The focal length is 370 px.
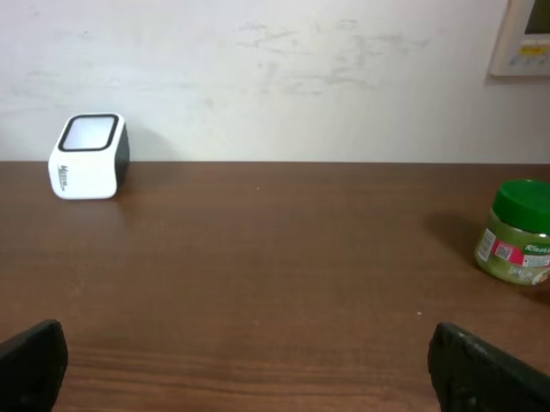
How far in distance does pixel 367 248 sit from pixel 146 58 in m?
0.420

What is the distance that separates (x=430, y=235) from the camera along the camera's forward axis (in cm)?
44.8

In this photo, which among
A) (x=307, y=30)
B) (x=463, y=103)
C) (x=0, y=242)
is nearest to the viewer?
(x=0, y=242)

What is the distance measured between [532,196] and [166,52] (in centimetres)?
49.1

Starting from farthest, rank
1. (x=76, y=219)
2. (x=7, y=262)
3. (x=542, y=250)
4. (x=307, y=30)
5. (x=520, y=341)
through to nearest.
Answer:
(x=307, y=30) → (x=76, y=219) → (x=7, y=262) → (x=542, y=250) → (x=520, y=341)

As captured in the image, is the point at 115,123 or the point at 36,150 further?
the point at 36,150

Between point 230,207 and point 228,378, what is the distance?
0.828 feet

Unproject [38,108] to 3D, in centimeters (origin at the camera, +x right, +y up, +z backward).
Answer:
(-38.8, 16.1, -57.5)

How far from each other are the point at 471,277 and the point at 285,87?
0.363 m

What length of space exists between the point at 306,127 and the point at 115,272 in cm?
37.3

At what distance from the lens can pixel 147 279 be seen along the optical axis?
0.365 metres

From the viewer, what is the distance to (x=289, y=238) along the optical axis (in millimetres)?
434

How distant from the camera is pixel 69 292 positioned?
345 millimetres

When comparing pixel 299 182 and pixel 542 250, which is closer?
pixel 542 250

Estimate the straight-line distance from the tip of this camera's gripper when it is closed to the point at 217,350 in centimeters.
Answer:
22.0

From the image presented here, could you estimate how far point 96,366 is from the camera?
27.7 centimetres

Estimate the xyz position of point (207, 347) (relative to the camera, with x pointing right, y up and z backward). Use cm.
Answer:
(-5.5, -11.5, -29.8)

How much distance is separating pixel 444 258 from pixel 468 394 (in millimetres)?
356

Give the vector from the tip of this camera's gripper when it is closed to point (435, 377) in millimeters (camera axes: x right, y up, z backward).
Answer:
(48, -8, -1)

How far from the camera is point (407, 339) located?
315 millimetres

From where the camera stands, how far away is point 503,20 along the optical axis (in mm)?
534

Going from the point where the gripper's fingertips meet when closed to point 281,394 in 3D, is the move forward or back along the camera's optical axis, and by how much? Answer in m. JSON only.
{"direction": "forward", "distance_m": 0.171}

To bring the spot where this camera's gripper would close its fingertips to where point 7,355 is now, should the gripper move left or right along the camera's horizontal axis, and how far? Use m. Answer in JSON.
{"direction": "left", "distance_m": 0.045}

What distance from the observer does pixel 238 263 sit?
391 mm

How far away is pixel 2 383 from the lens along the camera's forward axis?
0.068 metres

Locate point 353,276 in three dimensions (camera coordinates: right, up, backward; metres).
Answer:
(0.077, -0.070, -0.380)

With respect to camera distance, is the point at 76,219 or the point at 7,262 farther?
the point at 76,219
